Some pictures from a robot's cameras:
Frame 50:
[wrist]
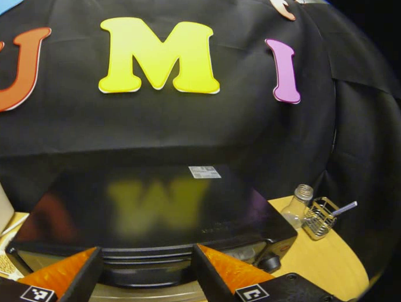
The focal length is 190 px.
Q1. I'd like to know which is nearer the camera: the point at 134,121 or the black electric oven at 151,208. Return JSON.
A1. {"value": "black electric oven at 151,208"}

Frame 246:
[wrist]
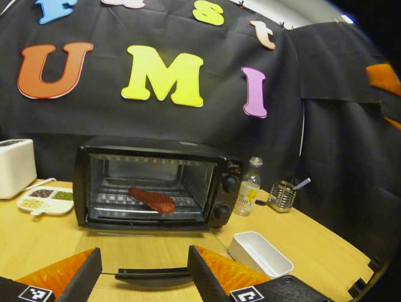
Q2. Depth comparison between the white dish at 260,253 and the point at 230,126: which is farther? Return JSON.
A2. {"value": "point at 230,126"}

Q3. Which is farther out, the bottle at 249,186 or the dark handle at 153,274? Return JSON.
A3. {"value": "bottle"}

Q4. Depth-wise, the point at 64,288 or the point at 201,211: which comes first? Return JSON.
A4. {"value": "point at 64,288"}

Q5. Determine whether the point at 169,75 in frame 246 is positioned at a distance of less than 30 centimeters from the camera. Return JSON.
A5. {"value": false}

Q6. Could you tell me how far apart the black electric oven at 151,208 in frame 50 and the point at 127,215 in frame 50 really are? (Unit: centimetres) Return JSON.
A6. {"value_cm": 2.6}

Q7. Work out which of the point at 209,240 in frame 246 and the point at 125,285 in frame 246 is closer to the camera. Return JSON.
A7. {"value": "point at 125,285 in frame 246"}

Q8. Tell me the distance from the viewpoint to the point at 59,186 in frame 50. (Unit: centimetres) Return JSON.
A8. {"value_cm": 19.4}

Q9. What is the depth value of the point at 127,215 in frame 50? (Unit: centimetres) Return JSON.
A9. {"value_cm": 16.6}

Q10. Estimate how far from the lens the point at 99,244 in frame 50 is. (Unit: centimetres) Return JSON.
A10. {"value_cm": 12.0}

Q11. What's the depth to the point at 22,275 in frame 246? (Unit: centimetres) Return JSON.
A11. {"value_cm": 11.0}

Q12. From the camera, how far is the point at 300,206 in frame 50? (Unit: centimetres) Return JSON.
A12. {"value_cm": 29.7}

